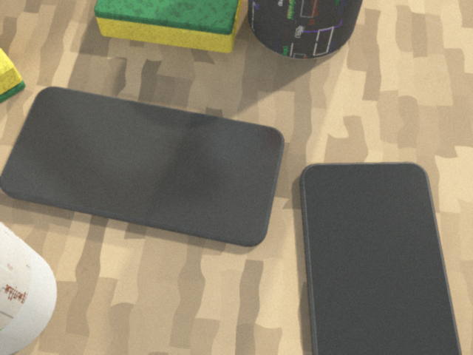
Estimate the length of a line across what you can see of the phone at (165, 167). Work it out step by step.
Physical size: about 15.8 cm
Endpoints: (17, 138), (275, 190)
Size in the image = sqrt((275 - 17)^2 + (190 - 138)^2) = 263 px
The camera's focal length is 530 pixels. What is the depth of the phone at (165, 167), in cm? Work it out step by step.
Distance from the camera = focal length * physical size / size in the image = 530 * 15.8 / 263 = 31.8 cm
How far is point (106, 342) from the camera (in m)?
0.28
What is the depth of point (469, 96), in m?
0.34
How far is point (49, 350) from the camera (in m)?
0.28
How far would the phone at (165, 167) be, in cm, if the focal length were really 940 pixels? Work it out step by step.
Distance from the camera = focal length * physical size / size in the image = 940 * 15.8 / 263 = 56.5 cm
